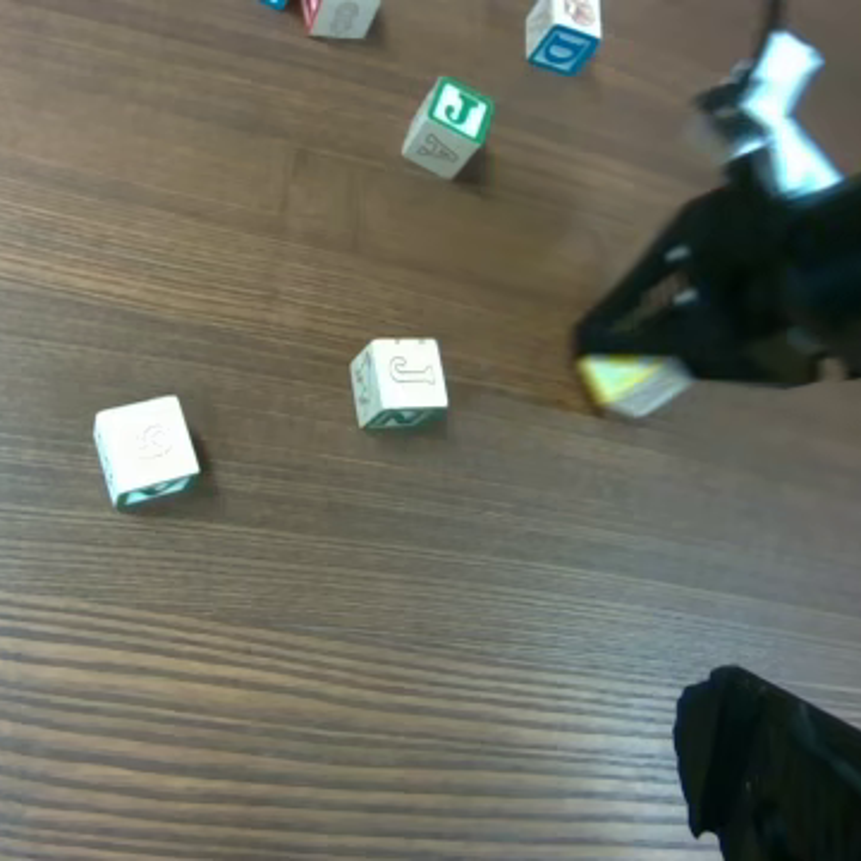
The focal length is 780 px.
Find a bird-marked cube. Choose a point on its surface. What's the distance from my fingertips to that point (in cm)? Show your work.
Where the fingertips would meet: pixel (323, 707), depth ≈ 9.5 cm
Bird-marked cube: pixel (448, 135), depth ≈ 36.6 cm
Ahead = object depth - fingertip depth = 36.6 - 9.5 = 27.1 cm
Right of the fingertips ≈ 5.6 cm
Down from the fingertips ≈ -17.4 cm
Distance = √(ahead² + right² + down²) = √(27.1² + 5.6² + (-17.4)²) = 32.7 cm
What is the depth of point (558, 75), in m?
0.44
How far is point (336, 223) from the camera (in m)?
0.36
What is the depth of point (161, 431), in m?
0.28
